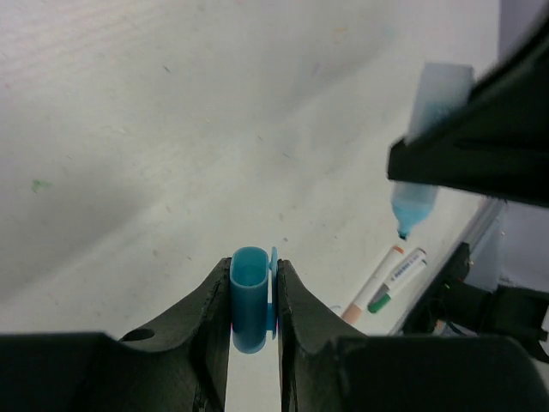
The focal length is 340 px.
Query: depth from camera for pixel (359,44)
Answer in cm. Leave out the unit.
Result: 28.3
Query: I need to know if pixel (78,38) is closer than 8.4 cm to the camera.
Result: no
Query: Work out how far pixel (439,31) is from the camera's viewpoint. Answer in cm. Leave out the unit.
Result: 36.8
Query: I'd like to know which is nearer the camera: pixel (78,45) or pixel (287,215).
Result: pixel (78,45)
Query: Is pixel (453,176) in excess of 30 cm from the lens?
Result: no
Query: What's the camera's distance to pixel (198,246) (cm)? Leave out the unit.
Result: 21.8
